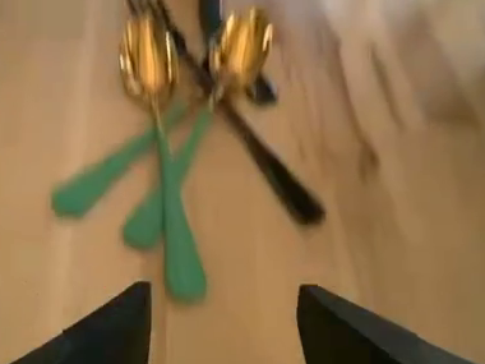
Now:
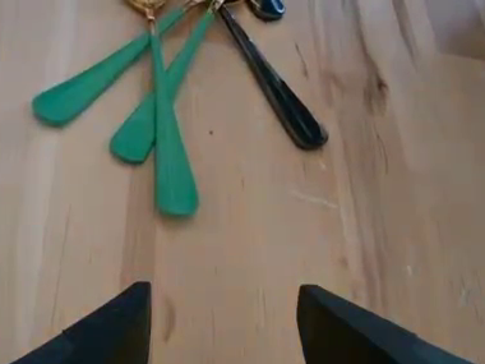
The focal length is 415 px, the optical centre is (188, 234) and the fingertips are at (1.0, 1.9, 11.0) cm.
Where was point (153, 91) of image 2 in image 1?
[161, 180]
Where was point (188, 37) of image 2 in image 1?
[192, 129]
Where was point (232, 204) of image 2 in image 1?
[239, 283]
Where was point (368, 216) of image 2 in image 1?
[369, 286]
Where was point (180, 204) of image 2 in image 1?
[189, 286]
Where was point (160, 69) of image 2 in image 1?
[166, 160]
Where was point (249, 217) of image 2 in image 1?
[255, 294]
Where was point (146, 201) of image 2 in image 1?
[157, 284]
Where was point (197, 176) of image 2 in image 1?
[204, 258]
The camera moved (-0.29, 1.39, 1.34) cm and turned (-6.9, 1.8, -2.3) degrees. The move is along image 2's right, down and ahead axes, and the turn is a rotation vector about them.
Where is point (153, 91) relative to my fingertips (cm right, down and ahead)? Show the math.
Same point in image 1: (161, 180)
Lens distortion: small
Corrected for the turn = (161, 180) rotated by (6.9, -1.8, 2.3) degrees = (150, 127)
Disparity in y = 127 − 91 = 36 px
Pixels from centre = 127 − 234 = -107 px
Depth = (focal length × move down − pixels from centre × move ahead) ÷ disparity = (415 × 1.39 − (-107) × 1.34) ÷ 36 = (576.85 − (-143.38)) ÷ 36 = 720.23 ÷ 36 = 20.0 cm
Right of the camera = (x − centre x) × depth ÷ focal length = (153 − 188) × 20.0 ÷ 415 = -1.7 cm
Down from the camera = (y − centre y) × depth ÷ focal length = (91 − 234) × 20.0 ÷ 415 = -6.9 cm
From the fingertips = (right, down, depth) − fingertips = (-1.7, -6.9, 20.0) − (1.0, 1.9, 11.0) = (-2.7, -8.8, 9.0) cm
Is that point where the fingertips would close? no
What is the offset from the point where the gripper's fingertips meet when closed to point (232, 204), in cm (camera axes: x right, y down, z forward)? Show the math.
Same point in image 1: (239, 283)
Lens distortion: small
Corrected for the turn = (239, 283) rotated by (6.9, -1.8, 2.3) degrees = (224, 234)
Disparity in y = 234 − 204 = 30 px
Pixels from centre = 234 − 234 = 0 px
Depth = (focal length × move down − pixels from centre × move ahead) ÷ disparity = (415 × 1.39 − 0 × 1.34) ÷ 30 = (576.85 − 0) ÷ 30 = 576.85 ÷ 30 = 19.2 cm
Right of the camera = (x − centre x) × depth ÷ focal length = (232 − 188) × 19.2 ÷ 415 = 2.0 cm
Down from the camera = (y − centre y) × depth ÷ focal length = (204 − 234) × 19.2 ÷ 415 = -1.4 cm
From the fingertips = (right, down, depth) − fingertips = (2.0, -1.4, 19.2) − (1.0, 1.9, 11.0) = (1.0, -3.3, 8.2) cm
Is that point where the fingertips would close? no
